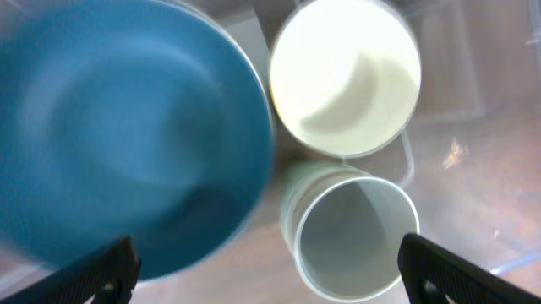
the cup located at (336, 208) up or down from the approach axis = down
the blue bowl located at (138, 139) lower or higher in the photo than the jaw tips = higher
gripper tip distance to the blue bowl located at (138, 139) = 19.0 centimetres
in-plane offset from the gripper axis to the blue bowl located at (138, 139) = 11.6 centimetres to the left / 2.3 centimetres down
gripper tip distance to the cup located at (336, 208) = 17.1 centimetres
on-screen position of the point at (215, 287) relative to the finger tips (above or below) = below
